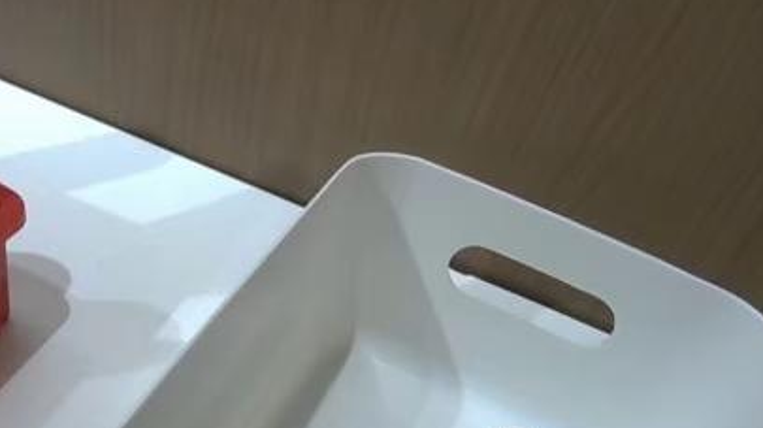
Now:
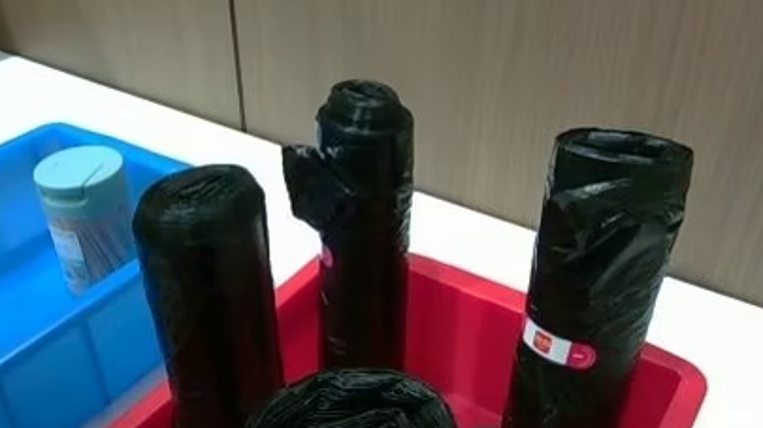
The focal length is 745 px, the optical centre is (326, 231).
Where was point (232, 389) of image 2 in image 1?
out of view
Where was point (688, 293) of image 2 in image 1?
[147, 150]
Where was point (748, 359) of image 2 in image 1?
[170, 207]
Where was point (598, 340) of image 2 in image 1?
out of view
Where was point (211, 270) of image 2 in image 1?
out of view
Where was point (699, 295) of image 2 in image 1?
[156, 152]
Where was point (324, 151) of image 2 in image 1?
out of view
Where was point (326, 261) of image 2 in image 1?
out of view
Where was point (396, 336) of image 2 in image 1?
out of view
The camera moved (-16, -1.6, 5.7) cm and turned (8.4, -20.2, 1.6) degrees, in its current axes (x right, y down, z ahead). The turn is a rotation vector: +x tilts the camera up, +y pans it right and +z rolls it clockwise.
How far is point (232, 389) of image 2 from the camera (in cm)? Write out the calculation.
In image 1: out of view, so can't triangulate
Depth by eye ≈ 24.9 cm
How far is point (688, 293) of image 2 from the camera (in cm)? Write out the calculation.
In image 1: (147, 150)
Lens distortion: small
Corrected for the turn = (147, 150) rotated by (-8.4, 20.2, -1.6) degrees = (413, 262)
Disparity in x = 413 - 688 = -275 px
Pixels from centre = 413 - 326 = 87 px
Depth = (focal length · move right - pixels from centre · move ahead) / disparity = (745 · (-16) - 87 · 5.7) / (-275) = (-11920 - 495.9) / (-275) = -12415.9 / (-275) = 45.1 cm
